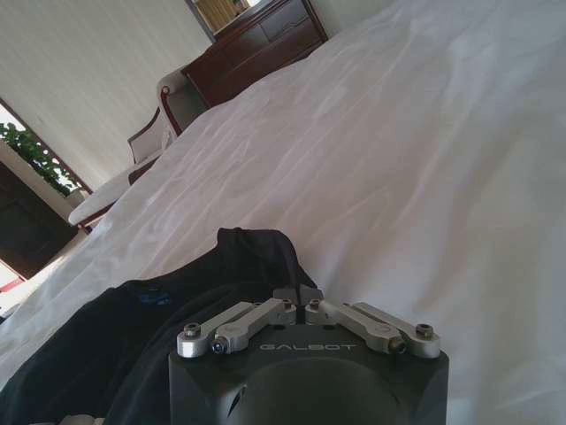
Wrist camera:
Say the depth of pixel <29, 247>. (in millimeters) 4031 mm
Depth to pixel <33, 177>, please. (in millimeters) 4415 mm
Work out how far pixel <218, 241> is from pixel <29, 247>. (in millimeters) 4672 mm
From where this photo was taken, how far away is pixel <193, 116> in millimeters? 2987 mm
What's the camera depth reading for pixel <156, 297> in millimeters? 356 mm
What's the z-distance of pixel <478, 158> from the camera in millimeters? 285 mm
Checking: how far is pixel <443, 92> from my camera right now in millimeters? 405 mm
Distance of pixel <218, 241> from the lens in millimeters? 359 mm
